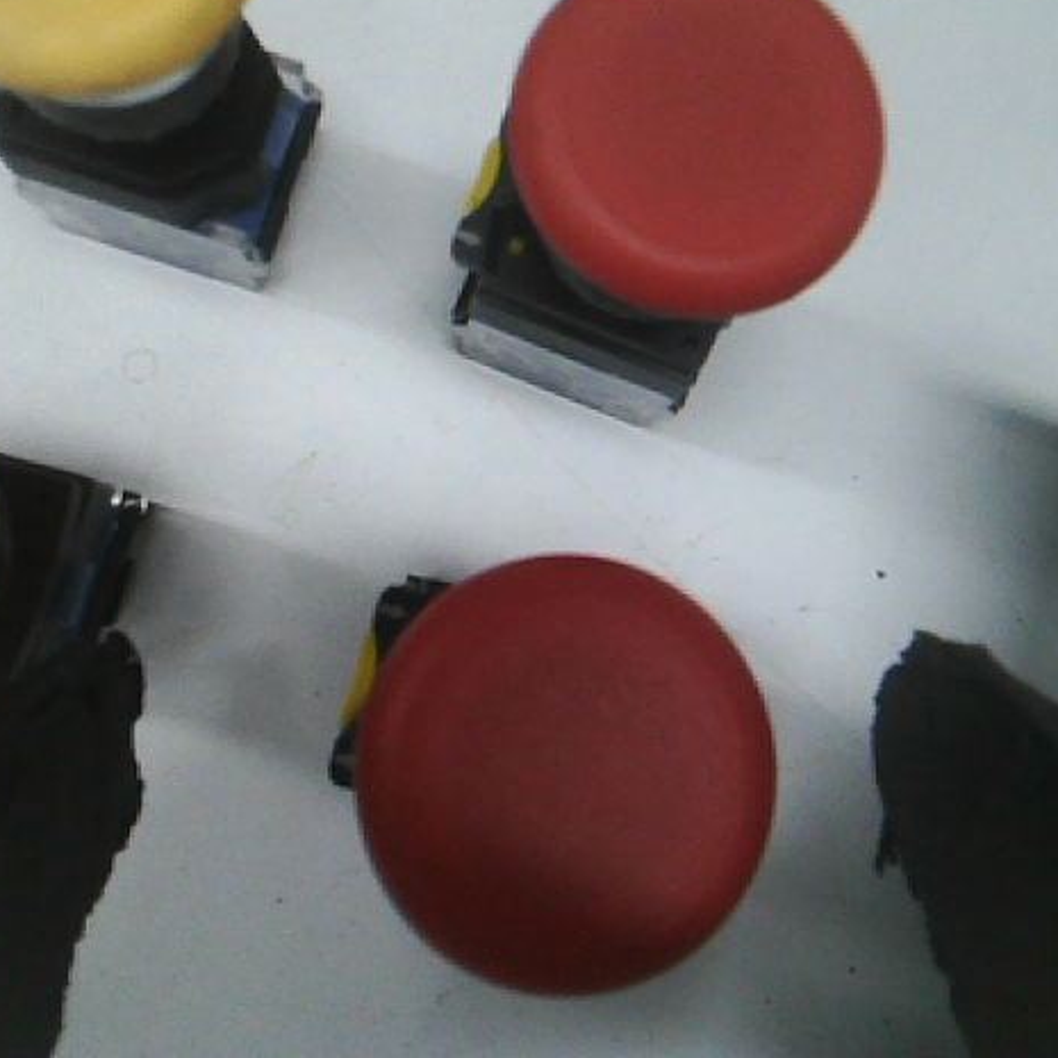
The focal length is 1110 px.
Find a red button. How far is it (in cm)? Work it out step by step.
Pixel: (567, 761)
Edge pixels: (566, 558), (566, 993)
Apparent span = 993 − 558 = 435 px
Physical span ≈ 3.8 cm
Distance = focal length × physical span ÷ apparent span = 1110 × 3.8 ÷ 435 = 9.7 cm
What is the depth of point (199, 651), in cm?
17.0
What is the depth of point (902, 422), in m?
0.190
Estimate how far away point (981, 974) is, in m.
0.090
